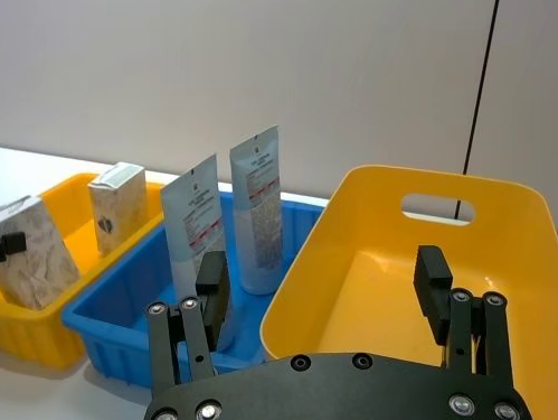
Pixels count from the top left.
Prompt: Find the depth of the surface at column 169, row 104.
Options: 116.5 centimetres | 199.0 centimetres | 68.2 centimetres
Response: 68.2 centimetres

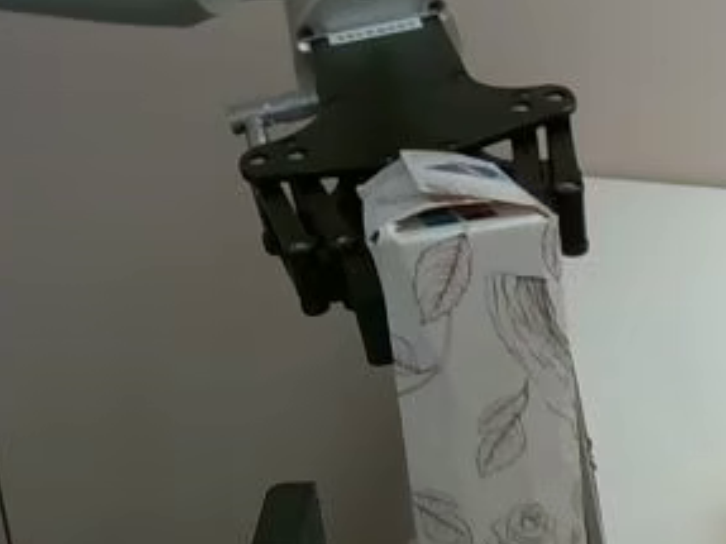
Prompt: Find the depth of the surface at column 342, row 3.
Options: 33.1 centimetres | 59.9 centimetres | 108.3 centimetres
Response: 33.1 centimetres

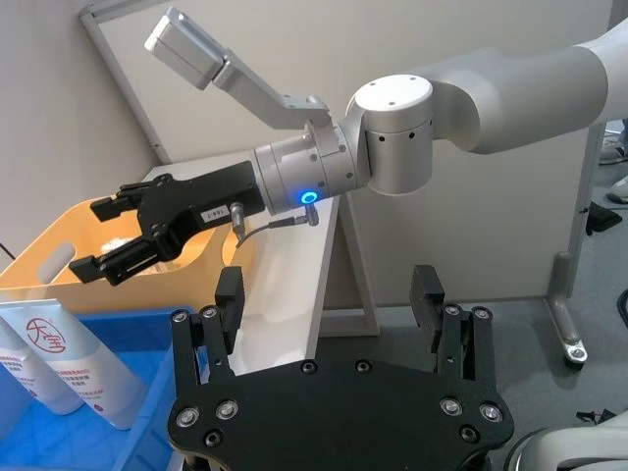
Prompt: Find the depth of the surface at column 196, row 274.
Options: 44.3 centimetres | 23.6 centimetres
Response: 44.3 centimetres

